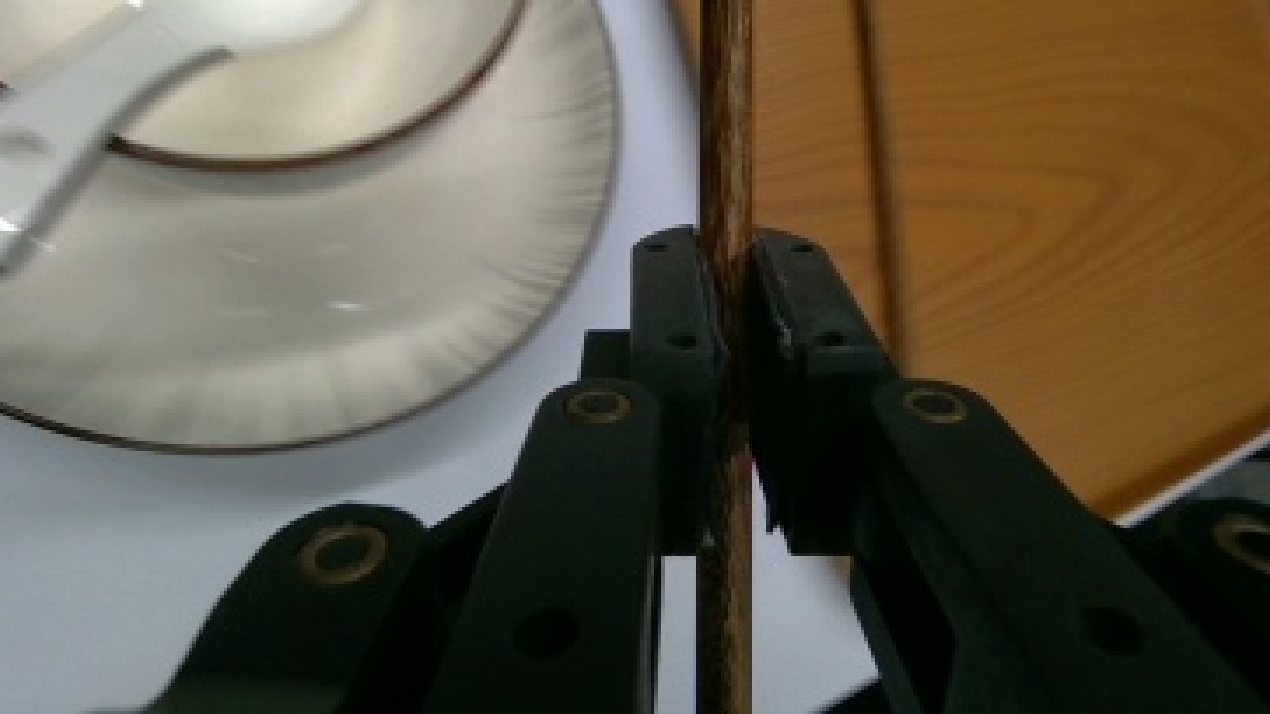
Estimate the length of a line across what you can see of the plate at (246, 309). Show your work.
True size ≈ 15.5 cm
Edges: (29, 419), (615, 83)
Apparent size = √((615 - 29)² + (419 - 83)²) = 675 px
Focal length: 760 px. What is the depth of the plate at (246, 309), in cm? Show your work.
Distance from the camera = focal length · true size / apparent size = 760 · 15.5 / 675 = 17.5 cm
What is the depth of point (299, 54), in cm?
19.4
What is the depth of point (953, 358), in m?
0.284
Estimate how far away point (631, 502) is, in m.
0.062
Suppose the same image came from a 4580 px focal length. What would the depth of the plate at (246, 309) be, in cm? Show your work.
Distance from the camera = focal length · true size / apparent size = 4580 · 15.5 / 675 = 105.2 cm
